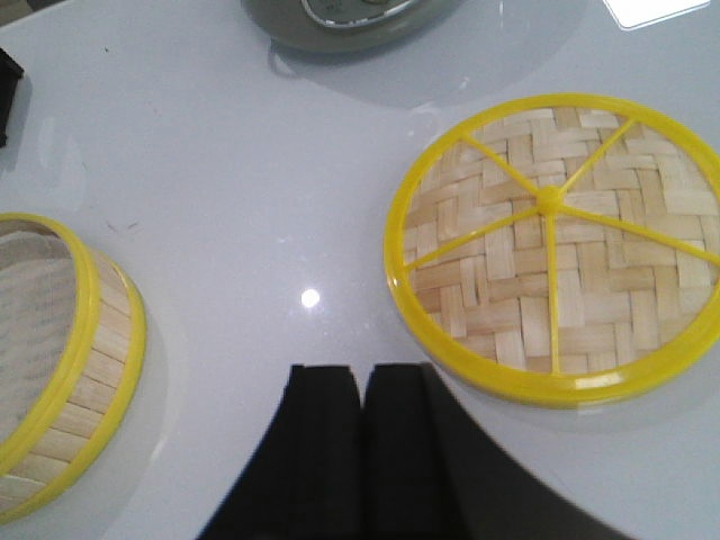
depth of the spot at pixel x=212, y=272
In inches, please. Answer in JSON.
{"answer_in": 17.3}
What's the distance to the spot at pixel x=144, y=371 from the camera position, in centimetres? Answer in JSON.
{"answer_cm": 41.2}
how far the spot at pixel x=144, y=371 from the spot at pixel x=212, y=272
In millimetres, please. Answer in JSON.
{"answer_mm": 88}
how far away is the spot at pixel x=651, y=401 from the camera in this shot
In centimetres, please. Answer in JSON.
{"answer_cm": 31.3}
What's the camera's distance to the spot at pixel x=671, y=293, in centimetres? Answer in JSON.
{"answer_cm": 31.3}
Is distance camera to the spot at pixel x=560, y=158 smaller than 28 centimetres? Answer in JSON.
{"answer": false}
